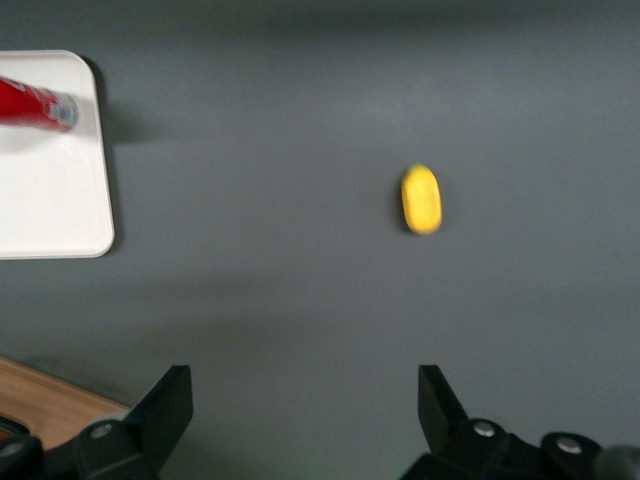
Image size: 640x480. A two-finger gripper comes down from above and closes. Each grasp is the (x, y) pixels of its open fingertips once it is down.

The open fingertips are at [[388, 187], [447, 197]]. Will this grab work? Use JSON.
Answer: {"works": true}

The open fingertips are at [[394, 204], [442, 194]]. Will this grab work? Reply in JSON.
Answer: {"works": true}

